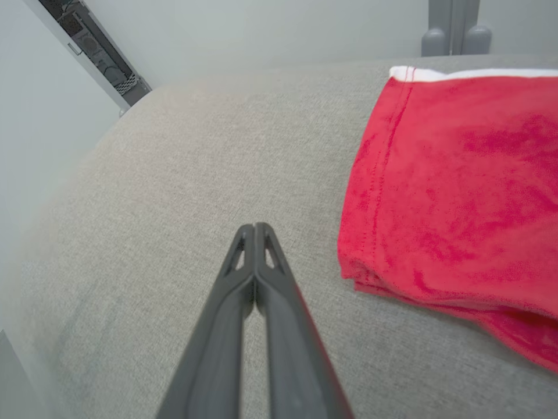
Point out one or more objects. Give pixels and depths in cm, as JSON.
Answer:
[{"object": "shorts", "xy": [482, 192], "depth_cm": 15.3}]

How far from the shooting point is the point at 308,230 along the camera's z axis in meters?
0.225

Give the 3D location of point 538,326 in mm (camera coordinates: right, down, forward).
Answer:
(105, 47, 124)

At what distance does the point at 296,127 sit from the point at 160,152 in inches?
7.59

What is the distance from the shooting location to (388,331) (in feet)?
0.565

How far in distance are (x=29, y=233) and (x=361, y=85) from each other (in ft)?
1.725

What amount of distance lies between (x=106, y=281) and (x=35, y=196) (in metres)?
0.676

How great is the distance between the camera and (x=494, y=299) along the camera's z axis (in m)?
0.121

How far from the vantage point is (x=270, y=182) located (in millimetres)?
268

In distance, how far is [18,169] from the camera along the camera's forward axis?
67.4 cm

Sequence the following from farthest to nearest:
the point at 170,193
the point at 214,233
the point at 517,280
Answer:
the point at 170,193 → the point at 214,233 → the point at 517,280

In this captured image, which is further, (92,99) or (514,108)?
(92,99)

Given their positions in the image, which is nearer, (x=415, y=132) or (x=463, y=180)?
(x=463, y=180)

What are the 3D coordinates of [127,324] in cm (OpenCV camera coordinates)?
(-13.5, 10.3, 24.2)

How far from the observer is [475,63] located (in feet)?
0.956

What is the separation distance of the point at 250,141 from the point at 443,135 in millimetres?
192

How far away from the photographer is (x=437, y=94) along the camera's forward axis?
190mm

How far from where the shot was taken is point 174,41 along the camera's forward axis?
0.852 m
